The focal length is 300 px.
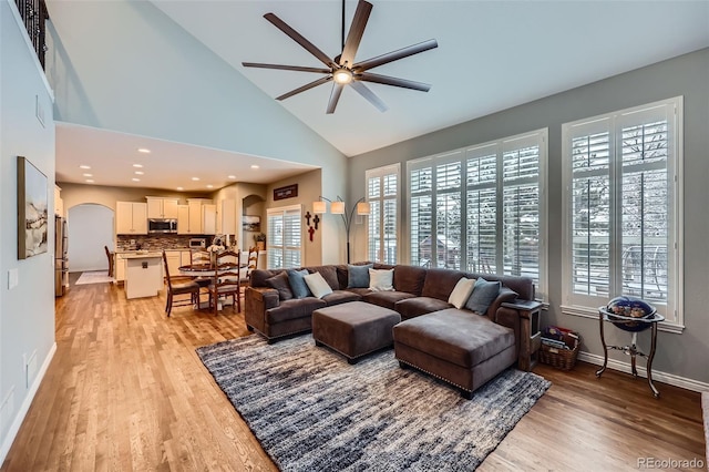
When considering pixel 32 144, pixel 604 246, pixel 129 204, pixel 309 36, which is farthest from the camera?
pixel 129 204

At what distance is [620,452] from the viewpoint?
2.01 meters

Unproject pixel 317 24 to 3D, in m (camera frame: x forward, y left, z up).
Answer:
(3.72, 0.46, 2.60)

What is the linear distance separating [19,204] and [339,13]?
362 centimetres

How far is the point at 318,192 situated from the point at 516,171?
12.2ft

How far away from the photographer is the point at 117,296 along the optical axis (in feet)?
21.8

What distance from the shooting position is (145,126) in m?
4.25

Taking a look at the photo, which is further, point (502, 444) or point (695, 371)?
point (695, 371)

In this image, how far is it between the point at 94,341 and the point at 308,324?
9.05 ft

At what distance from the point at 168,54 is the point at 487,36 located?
4315 millimetres

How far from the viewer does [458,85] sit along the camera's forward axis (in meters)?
3.93

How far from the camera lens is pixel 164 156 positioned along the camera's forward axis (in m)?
5.32

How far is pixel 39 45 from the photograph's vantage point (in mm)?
3078

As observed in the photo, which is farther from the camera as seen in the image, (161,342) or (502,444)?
(161,342)

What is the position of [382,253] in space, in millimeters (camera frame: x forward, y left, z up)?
(5828, -546, -332)

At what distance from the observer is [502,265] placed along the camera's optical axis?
4133 millimetres

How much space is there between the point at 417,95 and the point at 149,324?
5287mm

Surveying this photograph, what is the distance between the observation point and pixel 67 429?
2.23 meters

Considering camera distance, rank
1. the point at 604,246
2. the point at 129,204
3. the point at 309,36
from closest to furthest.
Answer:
the point at 604,246 < the point at 309,36 < the point at 129,204

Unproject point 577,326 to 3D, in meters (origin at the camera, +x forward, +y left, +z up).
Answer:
(3.49, -2.58, -1.04)

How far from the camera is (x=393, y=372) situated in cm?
311

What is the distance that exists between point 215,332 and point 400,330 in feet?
9.16

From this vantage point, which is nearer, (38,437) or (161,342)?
(38,437)
